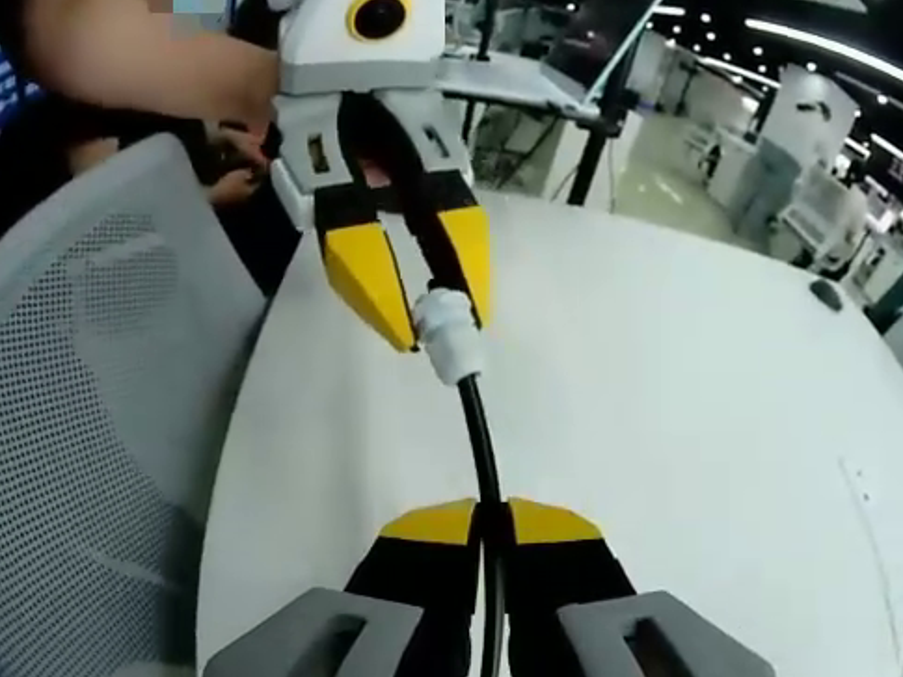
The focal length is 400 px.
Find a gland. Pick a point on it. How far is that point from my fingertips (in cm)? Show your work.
Where the fingertips would meet: at (487, 489), depth ≈ 12.5 cm
Gland: at (451, 333), depth ≈ 12.6 cm
Forward = object depth − fingertip depth = 12.6 − 12.5 = 0.1 cm
Right of the fingertips ≈ -1.2 cm
Down from the fingertips ≈ -5.4 cm
Distance = √(forward² + right² + down²) = √(0.1² + (-1.2)² + (-5.4)²) = 5.5 cm
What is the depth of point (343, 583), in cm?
16.0
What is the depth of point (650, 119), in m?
4.542
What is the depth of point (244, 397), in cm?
22.8
